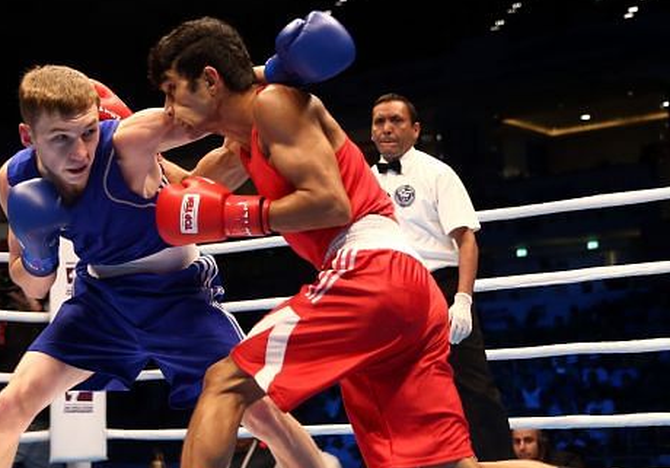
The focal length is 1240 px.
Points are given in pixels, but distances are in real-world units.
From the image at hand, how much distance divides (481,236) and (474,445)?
339 inches

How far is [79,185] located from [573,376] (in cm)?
720

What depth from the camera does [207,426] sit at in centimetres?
195

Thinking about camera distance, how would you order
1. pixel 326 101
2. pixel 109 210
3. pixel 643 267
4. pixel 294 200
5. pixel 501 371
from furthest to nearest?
pixel 326 101, pixel 501 371, pixel 643 267, pixel 109 210, pixel 294 200

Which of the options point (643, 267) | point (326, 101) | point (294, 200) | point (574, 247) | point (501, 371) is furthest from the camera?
point (326, 101)

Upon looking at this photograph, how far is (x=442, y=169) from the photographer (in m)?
3.55

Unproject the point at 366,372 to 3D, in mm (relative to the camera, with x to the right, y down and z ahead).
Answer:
(52, 229, 2051)

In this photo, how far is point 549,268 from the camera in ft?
34.5

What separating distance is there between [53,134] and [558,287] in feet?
27.5

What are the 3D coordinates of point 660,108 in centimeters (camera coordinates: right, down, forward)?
(374, -144, 1445)

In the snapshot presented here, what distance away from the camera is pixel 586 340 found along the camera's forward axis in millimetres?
9029

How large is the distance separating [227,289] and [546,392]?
3.17 m

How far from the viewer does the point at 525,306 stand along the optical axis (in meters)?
10.3

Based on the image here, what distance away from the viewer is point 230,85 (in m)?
2.08

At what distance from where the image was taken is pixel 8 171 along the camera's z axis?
2360 mm

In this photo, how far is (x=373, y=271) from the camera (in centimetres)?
201

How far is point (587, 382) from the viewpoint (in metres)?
8.97

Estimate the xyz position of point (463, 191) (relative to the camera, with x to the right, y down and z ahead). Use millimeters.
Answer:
(372, -122, 3609)

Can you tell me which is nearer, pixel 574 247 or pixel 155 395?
pixel 155 395

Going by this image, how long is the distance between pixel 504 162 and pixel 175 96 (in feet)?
43.8

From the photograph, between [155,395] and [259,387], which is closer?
[259,387]

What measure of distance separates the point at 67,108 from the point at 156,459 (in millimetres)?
4185

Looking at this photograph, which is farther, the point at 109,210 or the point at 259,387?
the point at 109,210
